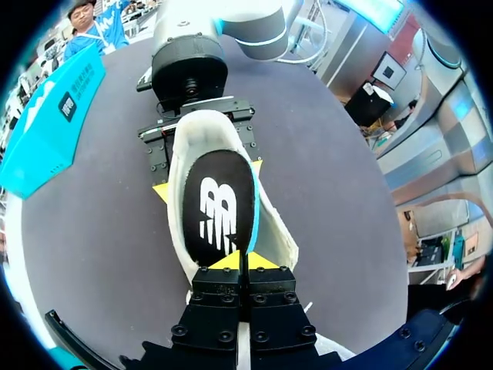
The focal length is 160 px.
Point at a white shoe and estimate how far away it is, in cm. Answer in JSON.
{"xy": [204, 131], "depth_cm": 11.3}
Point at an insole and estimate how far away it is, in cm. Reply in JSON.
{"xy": [221, 189], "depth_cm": 11.7}
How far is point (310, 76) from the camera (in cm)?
36.6
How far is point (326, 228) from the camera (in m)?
0.216
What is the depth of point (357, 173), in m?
0.266
